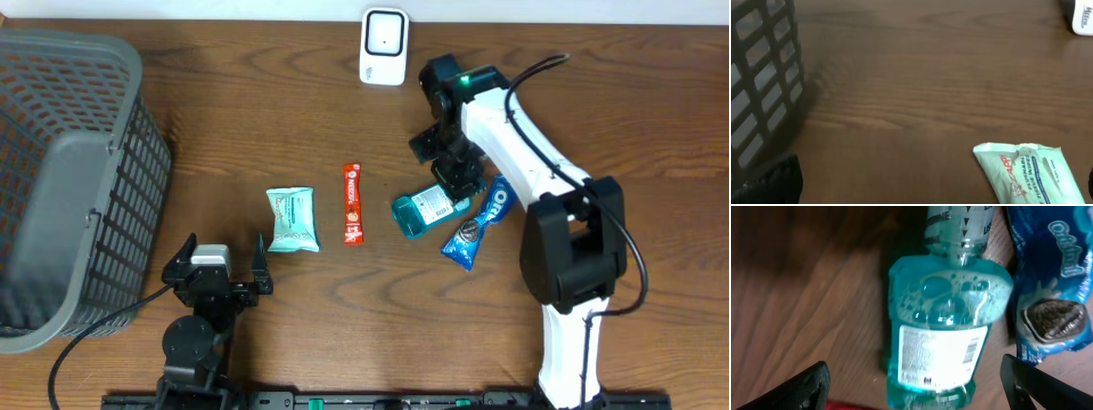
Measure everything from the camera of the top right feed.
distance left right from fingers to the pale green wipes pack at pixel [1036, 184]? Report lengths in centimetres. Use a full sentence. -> The side-to-side move that centers the gripper on the pale green wipes pack at pixel [1036, 184] is 7.1 centimetres to the right.
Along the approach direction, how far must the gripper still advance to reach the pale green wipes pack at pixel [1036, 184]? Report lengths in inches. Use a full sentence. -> Projected onto the approach axis, the distance from the fingertips to the pale green wipes pack at pixel [1036, 184] comes to 3.9 inches.
